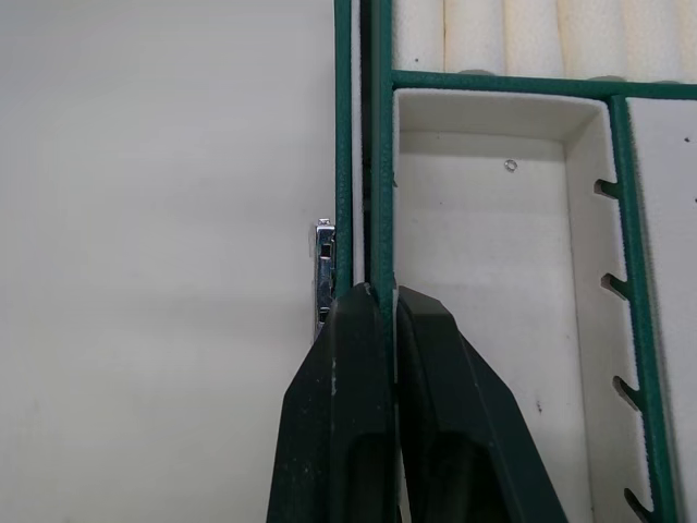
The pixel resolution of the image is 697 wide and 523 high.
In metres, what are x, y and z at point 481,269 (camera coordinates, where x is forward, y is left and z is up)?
(0.119, -0.037, -0.003)

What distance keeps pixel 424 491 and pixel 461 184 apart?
85 mm

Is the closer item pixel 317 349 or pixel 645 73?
pixel 317 349

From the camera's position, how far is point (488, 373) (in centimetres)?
6.9

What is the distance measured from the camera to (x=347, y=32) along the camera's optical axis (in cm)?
10.6

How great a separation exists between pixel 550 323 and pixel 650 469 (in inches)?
1.53

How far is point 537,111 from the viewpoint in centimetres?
11.4

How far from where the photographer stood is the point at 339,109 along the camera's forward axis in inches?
4.08

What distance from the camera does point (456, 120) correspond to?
0.382ft

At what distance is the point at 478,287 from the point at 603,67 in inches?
2.68

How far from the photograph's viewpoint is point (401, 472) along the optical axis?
0.242 feet

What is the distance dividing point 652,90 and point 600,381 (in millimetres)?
77

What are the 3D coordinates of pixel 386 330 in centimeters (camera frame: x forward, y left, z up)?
(8.4, -0.8, -1.4)

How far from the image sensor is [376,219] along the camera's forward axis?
9.5 centimetres

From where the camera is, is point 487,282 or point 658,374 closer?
point 658,374

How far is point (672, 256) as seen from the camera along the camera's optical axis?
0.329 ft

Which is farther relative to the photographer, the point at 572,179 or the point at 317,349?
the point at 572,179
